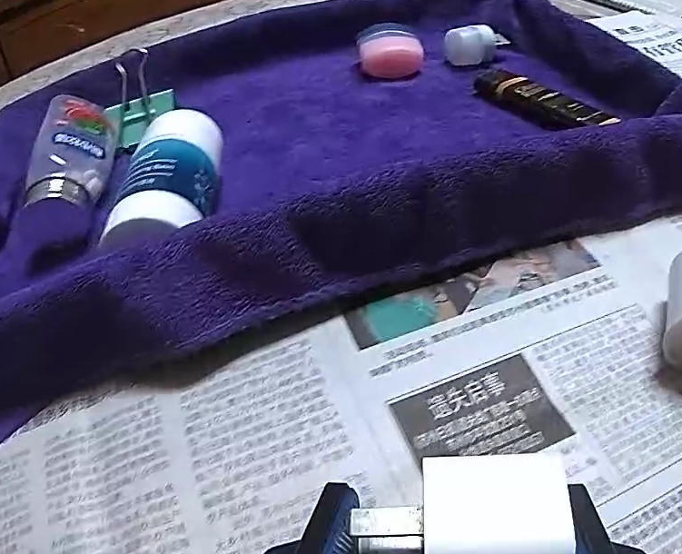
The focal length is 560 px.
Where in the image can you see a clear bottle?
(69,149)

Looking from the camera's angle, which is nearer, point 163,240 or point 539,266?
point 163,240

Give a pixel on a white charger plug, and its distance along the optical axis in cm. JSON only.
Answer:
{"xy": [498, 526], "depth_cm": 9.1}

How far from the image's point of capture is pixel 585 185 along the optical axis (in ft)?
0.580

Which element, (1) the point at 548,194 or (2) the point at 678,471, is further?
(1) the point at 548,194

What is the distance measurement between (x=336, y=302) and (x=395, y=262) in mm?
23

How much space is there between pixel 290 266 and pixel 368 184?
3.2cm

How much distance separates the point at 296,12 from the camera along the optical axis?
31.5 cm

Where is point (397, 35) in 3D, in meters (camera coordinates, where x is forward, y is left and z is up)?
(0.290, -0.026, 0.134)

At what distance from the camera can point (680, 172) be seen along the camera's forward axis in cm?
18.4

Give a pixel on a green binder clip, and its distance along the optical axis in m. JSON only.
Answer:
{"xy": [142, 113], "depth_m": 0.271}

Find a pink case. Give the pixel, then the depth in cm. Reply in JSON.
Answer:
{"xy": [389, 54], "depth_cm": 28.2}

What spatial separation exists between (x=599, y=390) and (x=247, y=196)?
0.151m

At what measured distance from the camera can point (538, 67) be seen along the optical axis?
0.292m

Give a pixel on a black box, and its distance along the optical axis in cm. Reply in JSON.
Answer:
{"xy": [546, 101], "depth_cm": 23.9}

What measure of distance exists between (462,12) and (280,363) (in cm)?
27.3

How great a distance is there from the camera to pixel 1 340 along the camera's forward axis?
0.150m

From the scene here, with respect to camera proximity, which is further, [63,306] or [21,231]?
[21,231]

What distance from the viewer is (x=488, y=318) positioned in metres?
0.166

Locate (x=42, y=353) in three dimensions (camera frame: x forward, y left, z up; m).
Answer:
(0.155, 0.094, -0.020)

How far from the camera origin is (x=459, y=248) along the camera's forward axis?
0.176 meters

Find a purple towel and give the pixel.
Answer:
(328, 181)

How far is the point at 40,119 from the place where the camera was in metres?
0.290
